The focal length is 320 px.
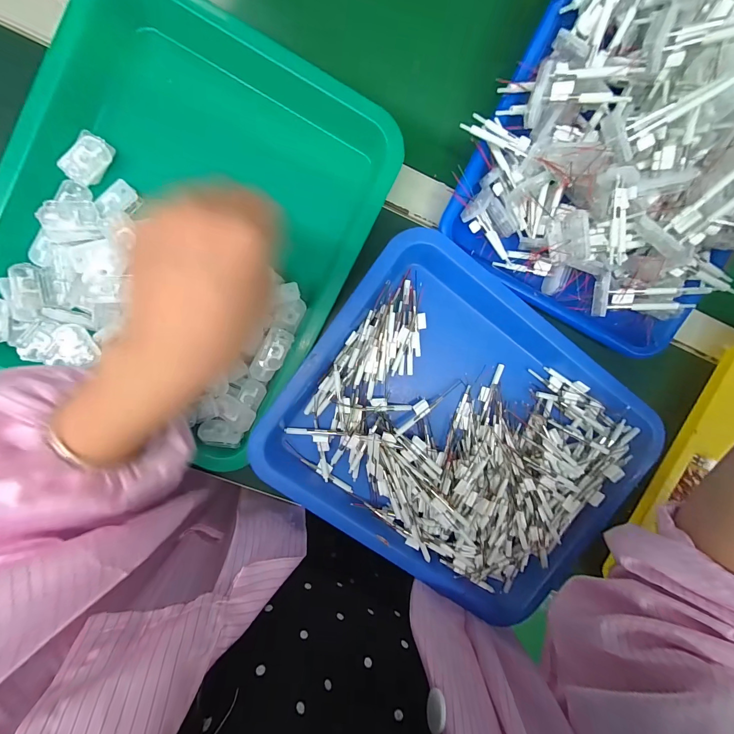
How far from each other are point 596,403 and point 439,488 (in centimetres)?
18.0

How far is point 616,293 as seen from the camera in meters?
0.274

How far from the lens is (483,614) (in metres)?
0.309

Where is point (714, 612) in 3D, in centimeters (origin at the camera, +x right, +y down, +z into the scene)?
(22.0, 15.6, 20.1)

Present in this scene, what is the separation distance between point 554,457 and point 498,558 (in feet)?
0.386

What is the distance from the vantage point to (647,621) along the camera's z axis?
0.218 m

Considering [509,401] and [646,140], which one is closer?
[646,140]

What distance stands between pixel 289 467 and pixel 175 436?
10.9cm

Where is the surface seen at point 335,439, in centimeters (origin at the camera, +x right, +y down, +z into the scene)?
(-3.0, 7.0, 30.8)

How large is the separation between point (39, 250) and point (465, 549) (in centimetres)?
46.4

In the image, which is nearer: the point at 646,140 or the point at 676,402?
the point at 646,140

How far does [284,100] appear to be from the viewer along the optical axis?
0.897ft

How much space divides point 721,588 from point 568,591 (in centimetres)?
10.7

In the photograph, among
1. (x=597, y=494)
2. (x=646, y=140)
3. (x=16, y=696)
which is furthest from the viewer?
(x=597, y=494)

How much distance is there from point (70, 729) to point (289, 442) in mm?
195

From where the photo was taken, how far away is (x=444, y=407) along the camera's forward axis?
31.8 centimetres

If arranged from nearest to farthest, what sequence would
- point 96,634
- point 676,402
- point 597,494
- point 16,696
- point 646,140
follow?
1. point 16,696
2. point 96,634
3. point 646,140
4. point 597,494
5. point 676,402

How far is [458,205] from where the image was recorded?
10.74 inches

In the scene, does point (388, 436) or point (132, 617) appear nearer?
point (132, 617)

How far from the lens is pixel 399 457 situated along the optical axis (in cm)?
30.1

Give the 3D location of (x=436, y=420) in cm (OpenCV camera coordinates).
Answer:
(6.9, 5.3, 31.8)

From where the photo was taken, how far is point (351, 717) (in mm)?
191

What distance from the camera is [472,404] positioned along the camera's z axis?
31.6cm
